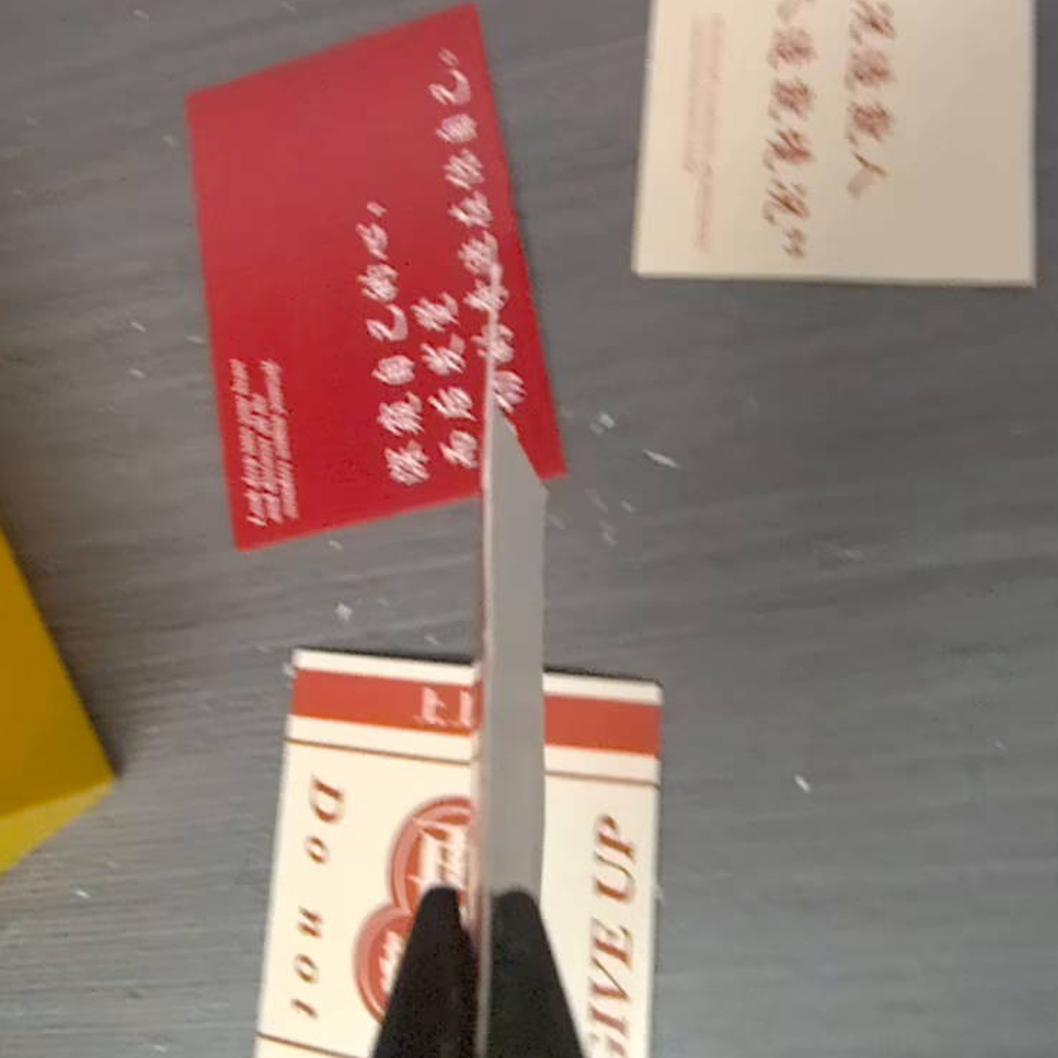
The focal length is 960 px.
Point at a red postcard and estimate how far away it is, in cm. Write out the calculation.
Location: (354, 179)
Edge pixels: (314, 57), (401, 510)
Size in the image = √((401 - 314)² + (510 - 57)²) = 461 px
Physical size ≈ 13.6 cm
Depth = focal length · physical size / size in the image = 960 · 13.6 / 461 = 28.3 cm
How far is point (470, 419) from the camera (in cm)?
26.7
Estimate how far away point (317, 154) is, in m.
0.296
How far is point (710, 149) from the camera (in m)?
0.266
